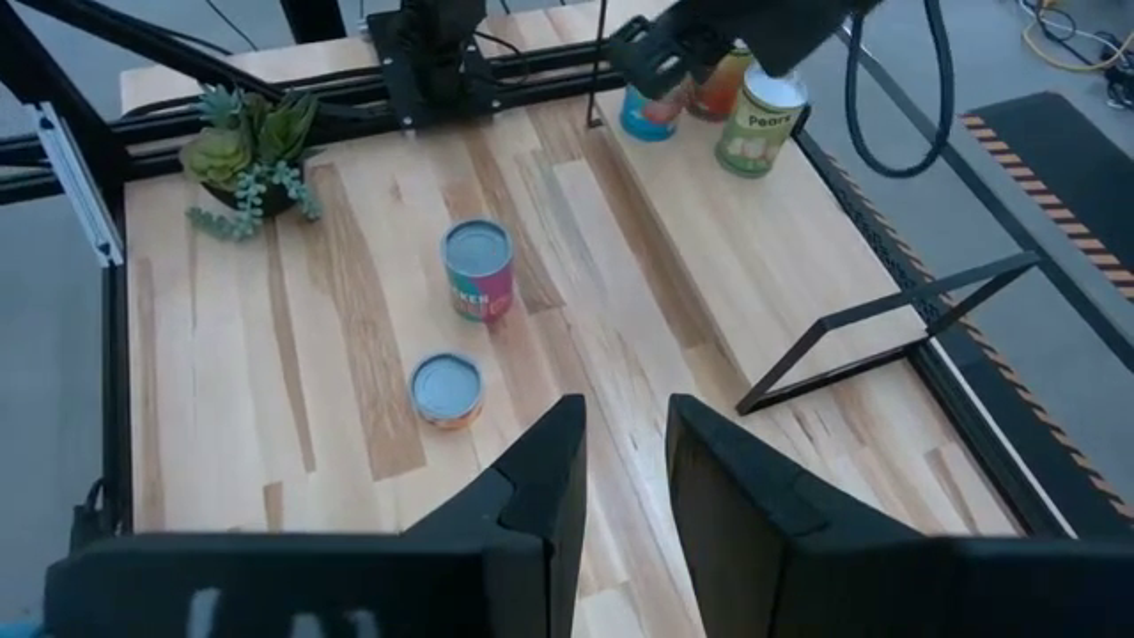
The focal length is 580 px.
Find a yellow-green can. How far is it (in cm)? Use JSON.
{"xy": [769, 105], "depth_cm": 55.7}
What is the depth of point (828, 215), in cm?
62.3
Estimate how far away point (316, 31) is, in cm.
90.6
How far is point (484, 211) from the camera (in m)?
0.64
